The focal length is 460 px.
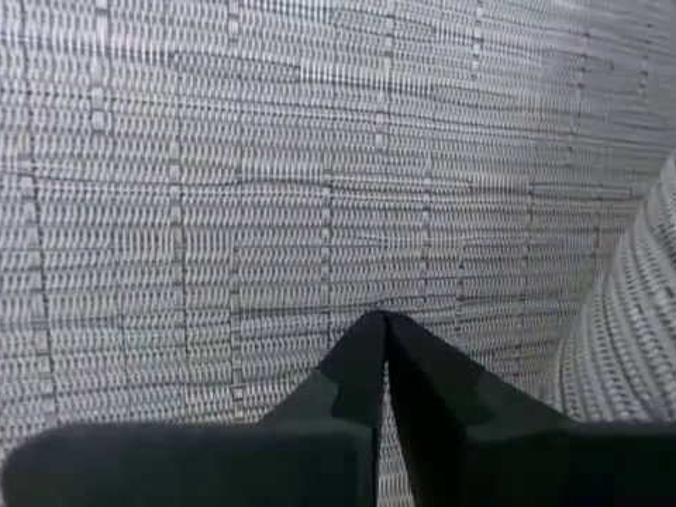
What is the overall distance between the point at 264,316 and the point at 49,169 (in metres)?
0.05

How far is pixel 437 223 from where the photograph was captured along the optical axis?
0.12 metres

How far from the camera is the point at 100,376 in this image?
0.10 meters

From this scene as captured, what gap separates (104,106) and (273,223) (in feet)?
0.14

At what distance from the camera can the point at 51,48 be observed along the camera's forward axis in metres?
0.09

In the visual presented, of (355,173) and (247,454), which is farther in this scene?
(355,173)

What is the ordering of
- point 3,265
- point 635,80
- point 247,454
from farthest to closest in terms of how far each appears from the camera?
point 635,80
point 3,265
point 247,454

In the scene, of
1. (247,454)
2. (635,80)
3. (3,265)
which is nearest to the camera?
(247,454)

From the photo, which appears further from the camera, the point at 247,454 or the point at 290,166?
the point at 290,166

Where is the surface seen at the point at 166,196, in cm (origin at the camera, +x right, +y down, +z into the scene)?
(-3.6, -1.2, 9.8)

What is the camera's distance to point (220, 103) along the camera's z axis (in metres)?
0.10

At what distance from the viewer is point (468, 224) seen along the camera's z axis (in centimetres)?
12.0

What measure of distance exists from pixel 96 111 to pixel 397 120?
66mm

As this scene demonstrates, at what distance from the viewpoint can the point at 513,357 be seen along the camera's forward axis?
0.13 m

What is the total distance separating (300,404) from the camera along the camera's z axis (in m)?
0.06

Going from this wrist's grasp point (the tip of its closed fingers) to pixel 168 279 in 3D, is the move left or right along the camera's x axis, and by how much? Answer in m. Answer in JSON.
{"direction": "left", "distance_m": 0.049}

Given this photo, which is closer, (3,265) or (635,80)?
(3,265)

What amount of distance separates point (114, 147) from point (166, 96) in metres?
0.01

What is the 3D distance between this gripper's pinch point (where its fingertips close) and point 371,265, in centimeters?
1.8

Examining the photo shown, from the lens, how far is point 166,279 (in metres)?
0.10

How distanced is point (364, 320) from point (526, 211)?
0.192ft

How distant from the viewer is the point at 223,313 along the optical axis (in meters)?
0.10

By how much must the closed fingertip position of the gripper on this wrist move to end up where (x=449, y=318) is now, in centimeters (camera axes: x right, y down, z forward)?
(1.7, -0.3, 1.1)

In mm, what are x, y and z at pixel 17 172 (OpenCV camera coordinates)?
(-62, -16, 89)

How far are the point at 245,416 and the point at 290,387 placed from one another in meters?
0.01

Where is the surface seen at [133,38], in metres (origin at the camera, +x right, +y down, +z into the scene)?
(-0.041, -0.043, 0.091)
